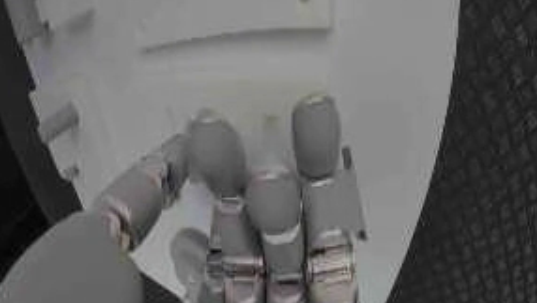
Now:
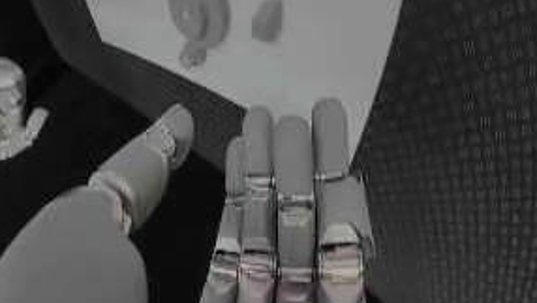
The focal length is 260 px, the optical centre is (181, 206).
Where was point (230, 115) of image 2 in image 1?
out of view
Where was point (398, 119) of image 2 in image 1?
out of view
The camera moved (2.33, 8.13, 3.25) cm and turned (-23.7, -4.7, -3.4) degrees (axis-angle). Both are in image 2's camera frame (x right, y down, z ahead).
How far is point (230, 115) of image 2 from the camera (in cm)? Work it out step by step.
Match in image 1: out of view, so can't triangulate
Depth by eye ≈ 28.5 cm
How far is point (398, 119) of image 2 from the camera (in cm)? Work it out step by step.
Match in image 1: out of view, so can't triangulate
Depth by eye ≈ 12.7 cm
